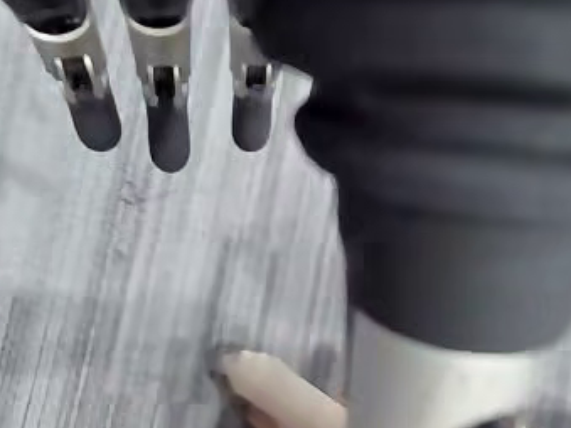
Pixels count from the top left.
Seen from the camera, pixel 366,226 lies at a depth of 68 millimeters.
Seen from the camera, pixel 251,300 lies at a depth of 675 millimeters.
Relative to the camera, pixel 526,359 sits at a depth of 77 millimeters.
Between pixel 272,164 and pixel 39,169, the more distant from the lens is pixel 272,164.
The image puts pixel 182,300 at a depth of 625 millimeters.
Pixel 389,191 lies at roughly 63 millimeters from the camera.
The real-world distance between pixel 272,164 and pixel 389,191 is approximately 644 millimeters.
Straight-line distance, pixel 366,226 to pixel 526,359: 31 millimeters.
